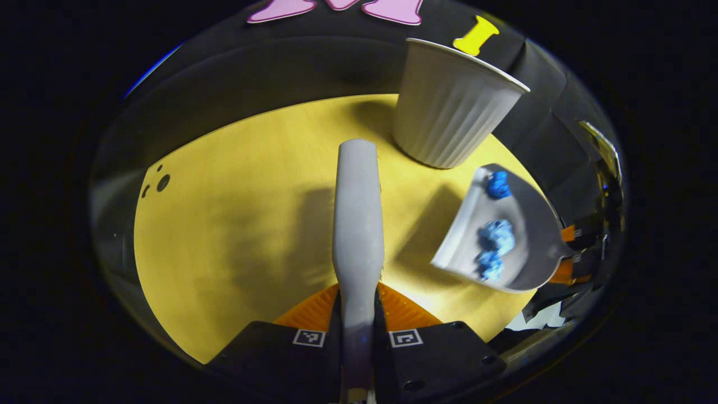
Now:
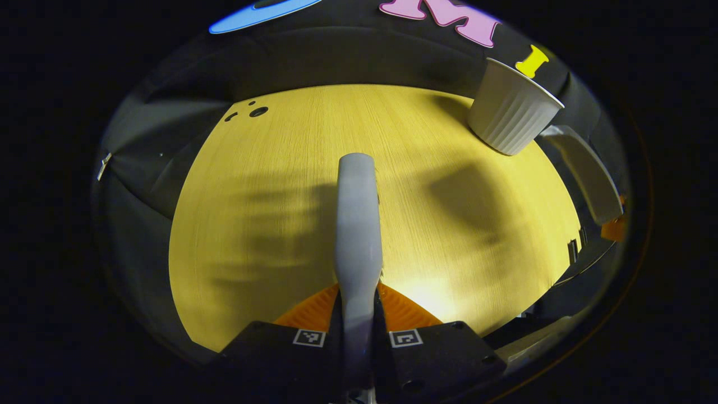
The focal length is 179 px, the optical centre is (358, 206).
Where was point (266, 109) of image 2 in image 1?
[168, 176]
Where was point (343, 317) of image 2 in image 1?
on the gripper
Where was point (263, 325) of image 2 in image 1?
on the gripper
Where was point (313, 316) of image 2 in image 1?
on the gripper
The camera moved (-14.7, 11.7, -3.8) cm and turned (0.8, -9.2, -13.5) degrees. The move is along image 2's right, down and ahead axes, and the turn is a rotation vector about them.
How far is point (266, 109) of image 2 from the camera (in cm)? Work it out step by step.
In image 1: (168, 176)
Lens distortion: too large to triangulate
Depth by eye ≈ 35.1 cm
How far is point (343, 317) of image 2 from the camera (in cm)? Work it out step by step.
In image 1: it moves with the camera, so can't triangulate
Depth by eye ≈ 10.1 cm
